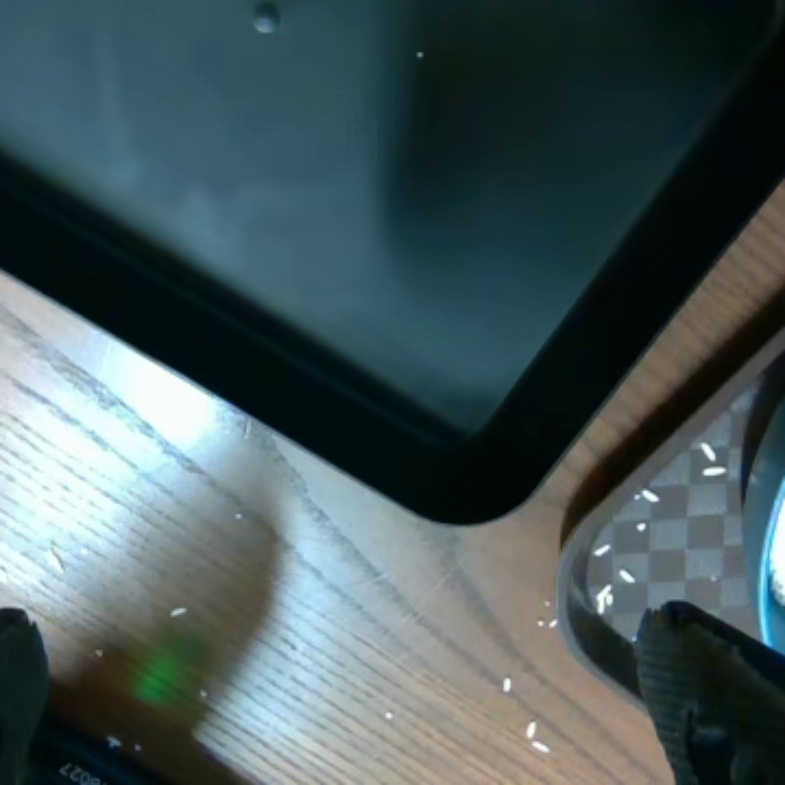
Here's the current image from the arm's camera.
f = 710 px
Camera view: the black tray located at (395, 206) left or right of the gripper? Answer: Confirmed: right.
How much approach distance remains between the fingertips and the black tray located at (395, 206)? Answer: About 148 mm.
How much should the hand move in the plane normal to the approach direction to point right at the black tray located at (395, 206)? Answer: You'd move 19 mm to the right and 29 mm up.
